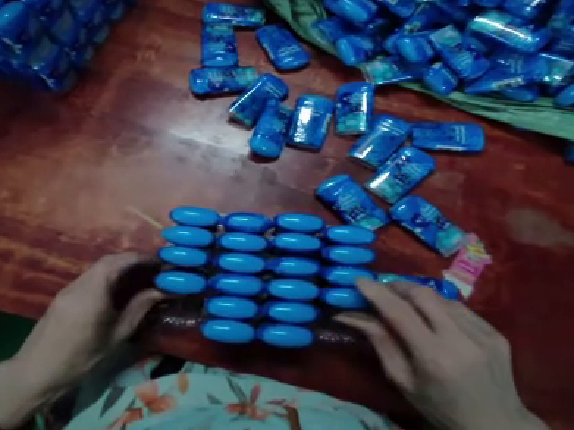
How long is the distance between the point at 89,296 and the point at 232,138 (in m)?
0.23

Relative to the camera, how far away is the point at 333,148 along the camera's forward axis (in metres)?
0.45

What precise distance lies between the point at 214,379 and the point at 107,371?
0.388 feet

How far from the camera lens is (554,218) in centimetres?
46.3

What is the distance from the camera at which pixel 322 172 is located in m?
0.45

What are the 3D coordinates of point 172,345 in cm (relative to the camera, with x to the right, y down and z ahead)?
(-9.6, 13.6, 41.5)

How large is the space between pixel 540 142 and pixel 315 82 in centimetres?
23.6

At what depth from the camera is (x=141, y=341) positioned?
0.42 metres

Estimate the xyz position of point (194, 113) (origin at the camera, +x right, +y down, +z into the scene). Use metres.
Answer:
(-0.094, -0.135, 0.446)

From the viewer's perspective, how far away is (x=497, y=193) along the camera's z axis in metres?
0.46

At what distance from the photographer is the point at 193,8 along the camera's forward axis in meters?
0.46

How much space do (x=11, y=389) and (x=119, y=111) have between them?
11.77 inches

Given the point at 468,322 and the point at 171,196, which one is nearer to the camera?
the point at 468,322

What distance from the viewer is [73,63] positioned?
1.336ft

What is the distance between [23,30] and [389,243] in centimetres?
38.6

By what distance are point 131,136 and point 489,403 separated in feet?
1.22

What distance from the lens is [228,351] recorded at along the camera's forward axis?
0.41 meters

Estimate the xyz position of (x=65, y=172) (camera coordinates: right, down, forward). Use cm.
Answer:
(-20.8, -5.2, 41.7)

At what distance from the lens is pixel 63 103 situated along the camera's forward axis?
42.1cm
